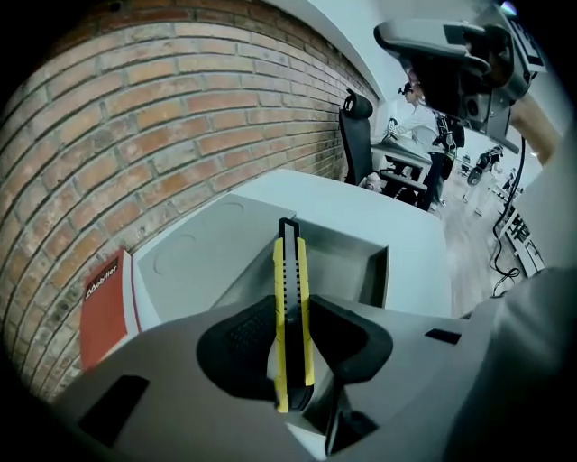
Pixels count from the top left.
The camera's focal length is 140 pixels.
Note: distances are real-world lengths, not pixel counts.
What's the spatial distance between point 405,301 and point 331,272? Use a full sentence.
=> The actual distance between point 405,301 and point 331,272 is close to 11.3 centimeters.
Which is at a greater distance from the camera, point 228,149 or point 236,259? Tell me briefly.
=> For point 228,149 versus point 236,259, the deeper object is point 228,149.
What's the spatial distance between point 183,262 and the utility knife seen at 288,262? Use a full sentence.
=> The straight-line distance between point 183,262 and the utility knife seen at 288,262 is 15.4 centimeters.
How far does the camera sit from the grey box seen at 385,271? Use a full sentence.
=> Relative to the camera, the grey box seen at 385,271 sits at a depth of 14.8 centimeters.
